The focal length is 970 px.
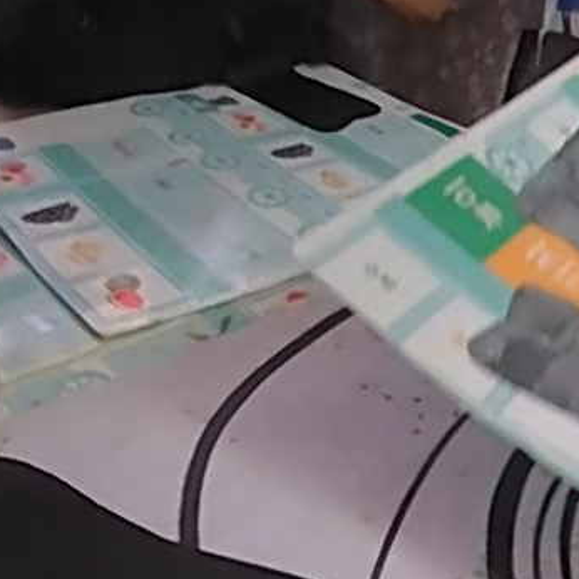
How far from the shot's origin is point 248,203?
0.916 metres

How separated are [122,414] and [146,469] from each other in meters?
0.058

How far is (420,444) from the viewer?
0.641 meters

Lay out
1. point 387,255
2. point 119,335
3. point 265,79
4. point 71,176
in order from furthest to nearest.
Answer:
point 265,79, point 71,176, point 119,335, point 387,255

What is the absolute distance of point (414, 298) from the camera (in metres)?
0.608

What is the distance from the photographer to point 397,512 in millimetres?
595

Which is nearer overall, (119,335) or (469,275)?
(469,275)

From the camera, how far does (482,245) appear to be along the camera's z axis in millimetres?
658

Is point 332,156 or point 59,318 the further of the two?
point 332,156

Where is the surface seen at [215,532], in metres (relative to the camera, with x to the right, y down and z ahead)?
(-0.042, 0.137, 0.572)

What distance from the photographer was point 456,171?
700mm

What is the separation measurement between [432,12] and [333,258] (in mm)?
640

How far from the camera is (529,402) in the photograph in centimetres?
55.9

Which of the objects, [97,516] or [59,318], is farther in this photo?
[59,318]

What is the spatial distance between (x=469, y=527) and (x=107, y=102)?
27.09 inches

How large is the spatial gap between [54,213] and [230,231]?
158 millimetres

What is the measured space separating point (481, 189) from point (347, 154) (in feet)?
1.030

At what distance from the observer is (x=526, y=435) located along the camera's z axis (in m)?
0.548

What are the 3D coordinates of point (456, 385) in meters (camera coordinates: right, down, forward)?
(0.097, 0.056, 0.566)

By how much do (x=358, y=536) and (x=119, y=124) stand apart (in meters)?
0.609

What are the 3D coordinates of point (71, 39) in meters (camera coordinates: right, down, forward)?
(-0.231, -0.265, 1.028)

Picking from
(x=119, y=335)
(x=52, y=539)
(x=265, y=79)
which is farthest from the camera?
(x=265, y=79)

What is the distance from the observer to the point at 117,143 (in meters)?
0.987
